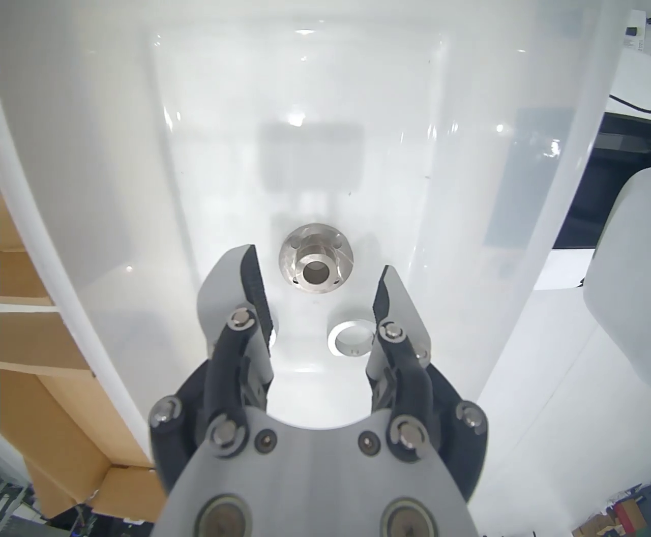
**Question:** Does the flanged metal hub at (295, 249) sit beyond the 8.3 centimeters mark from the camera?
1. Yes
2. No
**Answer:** 1.

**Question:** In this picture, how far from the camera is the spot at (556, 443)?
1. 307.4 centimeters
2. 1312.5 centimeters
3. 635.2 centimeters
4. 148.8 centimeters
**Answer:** 4.

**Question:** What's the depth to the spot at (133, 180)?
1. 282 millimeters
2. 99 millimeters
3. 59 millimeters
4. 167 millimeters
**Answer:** 4.

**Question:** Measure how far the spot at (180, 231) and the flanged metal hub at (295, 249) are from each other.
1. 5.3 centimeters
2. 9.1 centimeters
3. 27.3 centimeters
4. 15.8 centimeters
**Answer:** 2.

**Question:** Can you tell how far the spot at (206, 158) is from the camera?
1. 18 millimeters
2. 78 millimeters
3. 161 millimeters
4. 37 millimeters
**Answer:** 3.

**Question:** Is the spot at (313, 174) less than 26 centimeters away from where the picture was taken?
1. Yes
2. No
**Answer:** 1.

